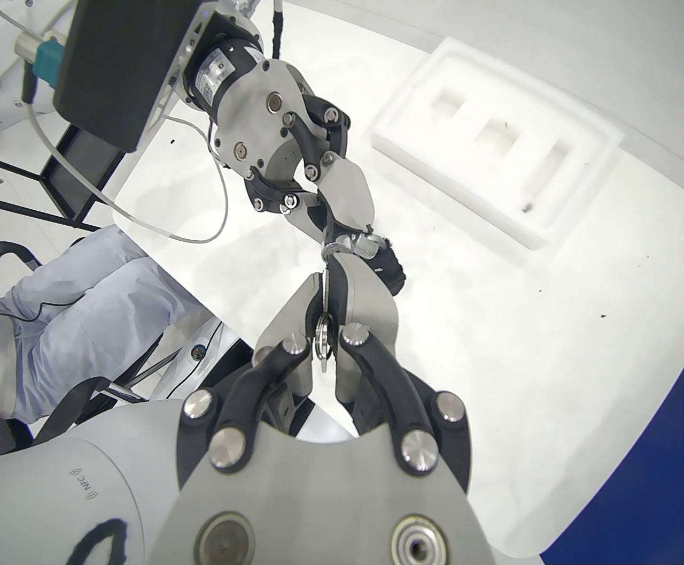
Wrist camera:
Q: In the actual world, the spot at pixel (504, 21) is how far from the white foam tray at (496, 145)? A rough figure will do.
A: 121 cm
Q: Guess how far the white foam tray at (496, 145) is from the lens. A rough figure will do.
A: 36 cm
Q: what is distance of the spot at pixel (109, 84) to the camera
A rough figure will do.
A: 9 cm
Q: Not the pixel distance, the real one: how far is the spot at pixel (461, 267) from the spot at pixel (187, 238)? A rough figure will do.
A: 49 cm
